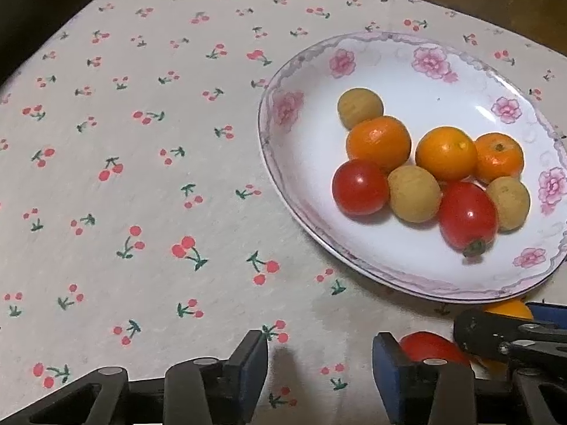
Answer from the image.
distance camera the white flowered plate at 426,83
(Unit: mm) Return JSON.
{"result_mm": 275}
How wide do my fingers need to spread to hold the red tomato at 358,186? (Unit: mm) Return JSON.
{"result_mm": 28}
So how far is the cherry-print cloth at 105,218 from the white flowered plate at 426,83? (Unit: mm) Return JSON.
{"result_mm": 217}
